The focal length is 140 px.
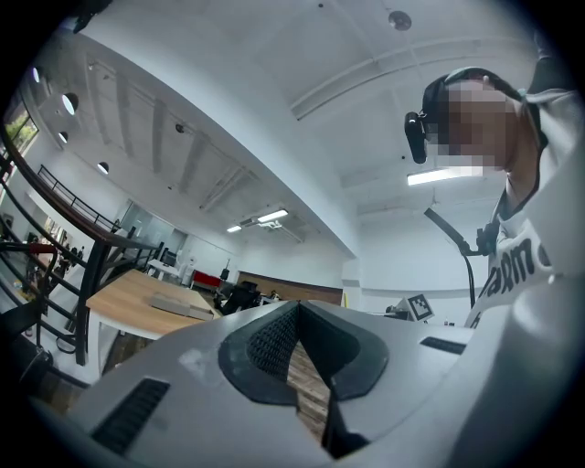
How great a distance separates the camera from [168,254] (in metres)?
4.785

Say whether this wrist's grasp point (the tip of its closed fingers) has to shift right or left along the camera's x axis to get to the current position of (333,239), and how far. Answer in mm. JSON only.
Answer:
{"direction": "right", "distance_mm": 684}

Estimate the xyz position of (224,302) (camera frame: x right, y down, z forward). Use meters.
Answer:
(-1.293, 1.269, 2.189)

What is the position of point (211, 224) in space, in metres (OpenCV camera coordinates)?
(-3.823, -0.380, 5.705)

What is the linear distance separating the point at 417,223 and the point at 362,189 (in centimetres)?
153.3

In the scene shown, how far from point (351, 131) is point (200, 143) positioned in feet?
11.113

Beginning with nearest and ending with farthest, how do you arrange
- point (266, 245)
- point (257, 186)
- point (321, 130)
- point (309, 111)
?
point (309, 111), point (321, 130), point (257, 186), point (266, 245)

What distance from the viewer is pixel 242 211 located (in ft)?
17.072

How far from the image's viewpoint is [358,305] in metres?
2.612

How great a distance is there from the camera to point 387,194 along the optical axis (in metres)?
2.604

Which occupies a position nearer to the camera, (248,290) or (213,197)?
(248,290)

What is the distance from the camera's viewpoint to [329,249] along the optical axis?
394.3 centimetres

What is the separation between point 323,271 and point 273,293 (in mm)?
1691

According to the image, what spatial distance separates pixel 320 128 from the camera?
1930 mm

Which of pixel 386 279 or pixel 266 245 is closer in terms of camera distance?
pixel 386 279

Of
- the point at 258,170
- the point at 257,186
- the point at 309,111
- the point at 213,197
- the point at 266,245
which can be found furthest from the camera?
the point at 266,245

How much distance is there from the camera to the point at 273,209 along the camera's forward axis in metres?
4.273

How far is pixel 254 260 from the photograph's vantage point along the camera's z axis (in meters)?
5.884

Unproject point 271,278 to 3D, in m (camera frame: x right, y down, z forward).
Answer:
(-0.897, 1.690, 4.884)

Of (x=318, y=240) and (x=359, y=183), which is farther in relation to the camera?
(x=318, y=240)

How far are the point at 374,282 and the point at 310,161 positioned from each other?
2768 mm

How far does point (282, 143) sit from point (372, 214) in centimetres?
257.1

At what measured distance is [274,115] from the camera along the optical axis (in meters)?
1.452

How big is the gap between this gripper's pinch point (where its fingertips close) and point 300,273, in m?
4.279

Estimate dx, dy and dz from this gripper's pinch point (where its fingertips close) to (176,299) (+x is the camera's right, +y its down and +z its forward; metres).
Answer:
(-0.786, 0.386, 0.574)

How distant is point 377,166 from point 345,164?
1.957ft

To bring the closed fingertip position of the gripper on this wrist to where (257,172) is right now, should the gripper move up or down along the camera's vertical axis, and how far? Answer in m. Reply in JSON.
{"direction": "up", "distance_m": 0.712}
